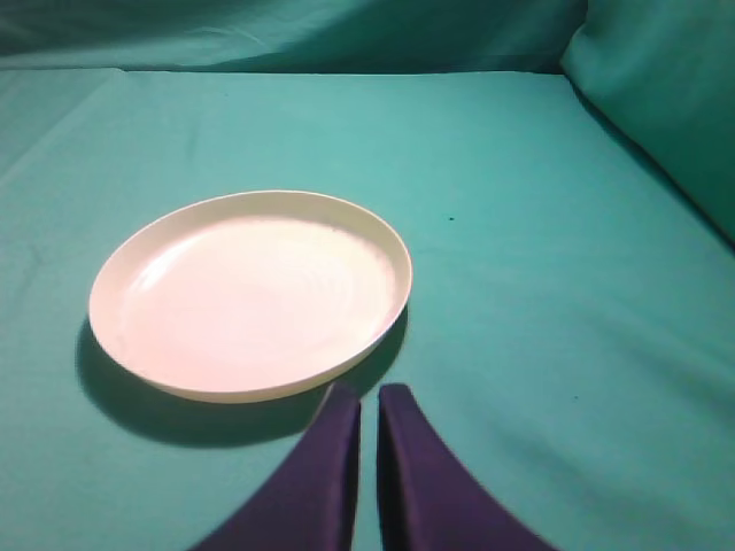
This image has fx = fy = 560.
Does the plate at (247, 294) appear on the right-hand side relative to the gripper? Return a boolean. False
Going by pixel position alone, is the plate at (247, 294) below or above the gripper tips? Above
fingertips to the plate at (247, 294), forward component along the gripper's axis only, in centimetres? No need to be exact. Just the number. 21
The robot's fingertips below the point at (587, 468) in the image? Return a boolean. False
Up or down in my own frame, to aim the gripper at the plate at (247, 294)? down
